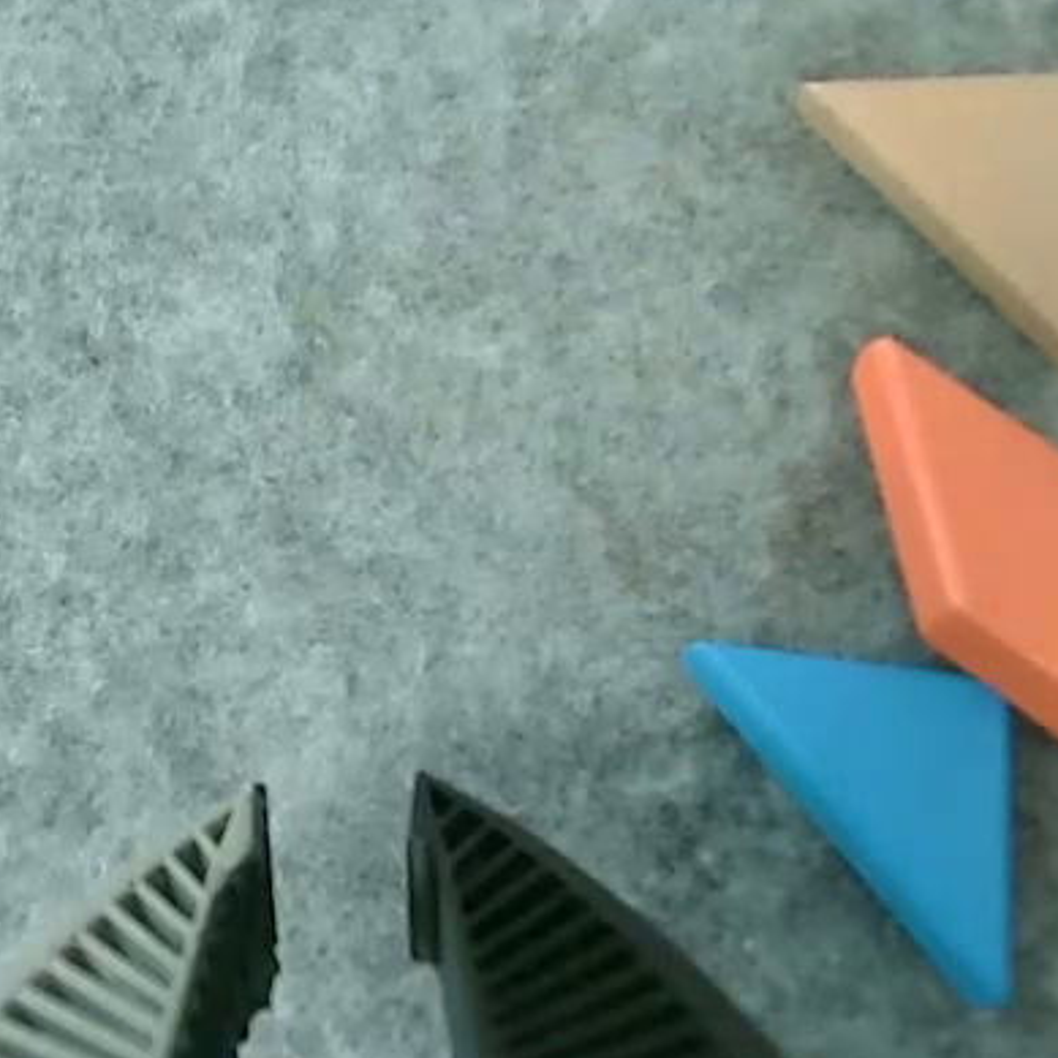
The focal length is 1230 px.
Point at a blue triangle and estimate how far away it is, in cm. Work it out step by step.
Location: (896, 773)
Endpoints: (835, 836), (999, 697)
Apparent size = √((999 - 835)² + (836 - 697)²) = 215 px
Physical size ≈ 2.1 cm
Depth = focal length · physical size / apparent size = 1230 · 2.1 / 215 = 12.0 cm
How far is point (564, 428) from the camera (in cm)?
13.5
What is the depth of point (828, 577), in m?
0.13
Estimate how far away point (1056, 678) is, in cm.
11.4
